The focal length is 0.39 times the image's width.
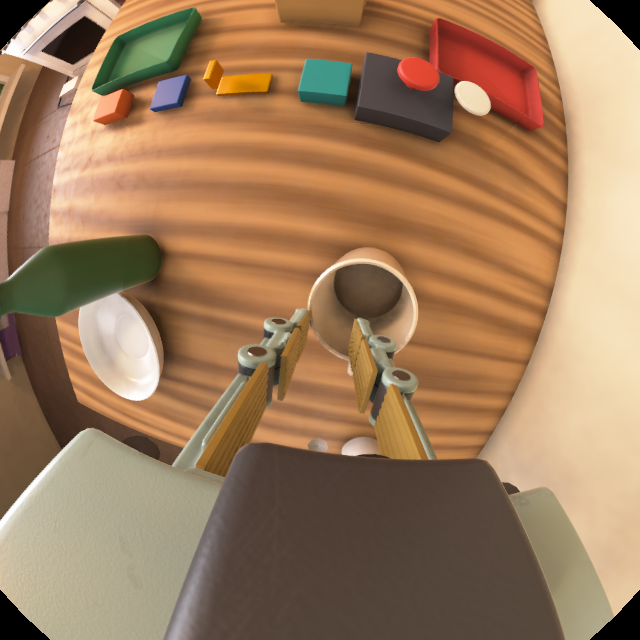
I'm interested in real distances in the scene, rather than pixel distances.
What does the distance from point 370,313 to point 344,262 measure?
0.13 meters

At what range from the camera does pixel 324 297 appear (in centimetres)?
26.4

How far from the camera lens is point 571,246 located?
0.25 meters

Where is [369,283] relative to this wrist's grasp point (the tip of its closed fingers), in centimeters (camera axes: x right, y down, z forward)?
(5.2, -6.1, 9.2)

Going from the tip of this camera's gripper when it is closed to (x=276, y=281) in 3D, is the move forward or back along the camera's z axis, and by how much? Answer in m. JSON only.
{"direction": "forward", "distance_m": 0.109}

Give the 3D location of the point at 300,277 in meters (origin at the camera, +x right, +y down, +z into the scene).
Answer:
(-0.024, -0.053, 0.311)

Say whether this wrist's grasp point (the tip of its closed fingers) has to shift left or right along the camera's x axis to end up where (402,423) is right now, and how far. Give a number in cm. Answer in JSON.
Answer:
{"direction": "right", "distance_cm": 2.8}

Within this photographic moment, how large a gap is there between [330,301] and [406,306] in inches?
3.40

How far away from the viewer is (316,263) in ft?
1.00

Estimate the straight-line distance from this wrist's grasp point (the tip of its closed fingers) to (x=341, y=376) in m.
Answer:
0.17

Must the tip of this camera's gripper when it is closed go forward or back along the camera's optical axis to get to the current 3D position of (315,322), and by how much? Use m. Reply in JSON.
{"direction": "forward", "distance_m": 0.025}

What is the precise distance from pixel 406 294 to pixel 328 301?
0.09m

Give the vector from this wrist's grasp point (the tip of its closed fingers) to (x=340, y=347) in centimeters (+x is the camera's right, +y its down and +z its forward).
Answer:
(1.2, 0.9, 3.6)

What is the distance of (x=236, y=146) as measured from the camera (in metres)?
0.26

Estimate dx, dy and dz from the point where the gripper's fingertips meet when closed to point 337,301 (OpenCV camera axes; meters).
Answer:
(0.014, -0.040, 0.105)

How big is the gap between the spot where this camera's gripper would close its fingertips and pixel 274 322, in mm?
51

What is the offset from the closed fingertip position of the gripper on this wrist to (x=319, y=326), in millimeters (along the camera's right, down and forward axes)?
(-8, -11, 32)

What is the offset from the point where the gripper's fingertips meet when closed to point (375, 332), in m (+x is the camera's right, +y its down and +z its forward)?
(0.054, -0.003, 0.068)

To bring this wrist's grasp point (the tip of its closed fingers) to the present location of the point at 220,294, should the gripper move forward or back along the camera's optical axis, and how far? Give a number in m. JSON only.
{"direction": "forward", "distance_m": 0.116}

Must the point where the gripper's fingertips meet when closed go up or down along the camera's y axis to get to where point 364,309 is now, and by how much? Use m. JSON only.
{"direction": "up", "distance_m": 0.030}
